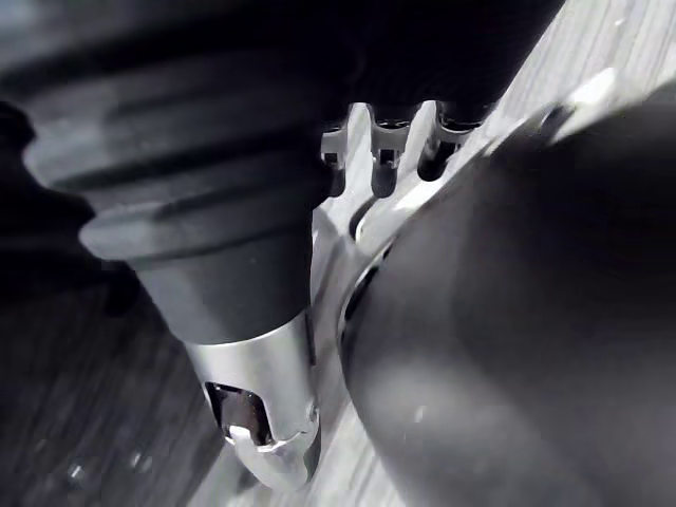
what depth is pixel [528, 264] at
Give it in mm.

100 mm.

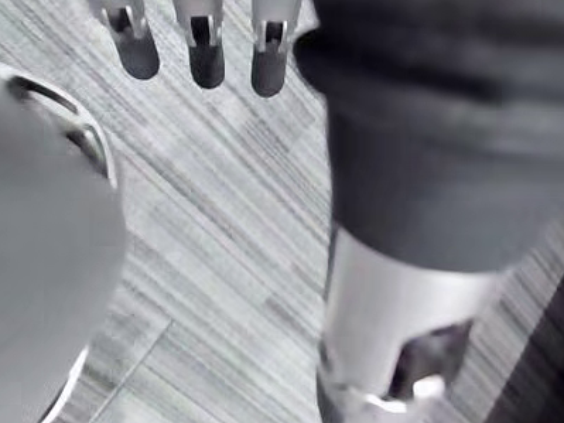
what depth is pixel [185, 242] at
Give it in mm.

563 mm.

